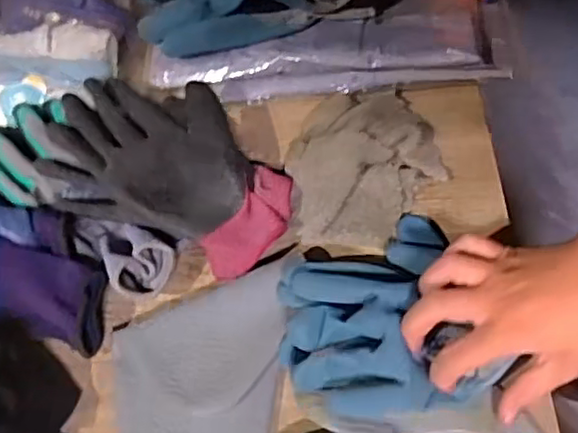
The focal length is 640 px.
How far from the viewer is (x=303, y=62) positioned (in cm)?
57.3

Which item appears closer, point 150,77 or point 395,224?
point 395,224

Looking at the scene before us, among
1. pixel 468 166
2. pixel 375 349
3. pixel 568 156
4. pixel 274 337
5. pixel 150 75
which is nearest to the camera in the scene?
pixel 375 349

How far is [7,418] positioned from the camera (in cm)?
45.7

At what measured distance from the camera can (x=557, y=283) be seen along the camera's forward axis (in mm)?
395

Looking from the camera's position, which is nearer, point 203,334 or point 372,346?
point 372,346

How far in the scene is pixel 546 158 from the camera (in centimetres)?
152.4

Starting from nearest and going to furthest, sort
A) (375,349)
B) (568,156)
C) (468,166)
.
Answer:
(375,349), (468,166), (568,156)

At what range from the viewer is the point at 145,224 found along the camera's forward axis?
0.529 meters

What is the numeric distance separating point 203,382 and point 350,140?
0.221m

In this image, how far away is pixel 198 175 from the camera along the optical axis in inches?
21.12

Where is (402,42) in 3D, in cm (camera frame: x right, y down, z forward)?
(10.2, -15.7, 56.1)

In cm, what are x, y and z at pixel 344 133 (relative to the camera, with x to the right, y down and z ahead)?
(4.8, -7.1, 54.2)

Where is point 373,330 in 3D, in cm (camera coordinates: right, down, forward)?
(5.8, 7.7, 43.7)

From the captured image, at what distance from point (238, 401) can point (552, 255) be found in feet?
0.790

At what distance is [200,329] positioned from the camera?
49.7 cm

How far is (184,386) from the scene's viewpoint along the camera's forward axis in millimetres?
486

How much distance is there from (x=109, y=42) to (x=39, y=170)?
137 millimetres

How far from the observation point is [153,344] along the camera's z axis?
1.655ft

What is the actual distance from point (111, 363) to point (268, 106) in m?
0.256

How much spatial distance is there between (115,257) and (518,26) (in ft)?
5.024

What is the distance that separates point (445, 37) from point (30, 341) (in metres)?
0.427
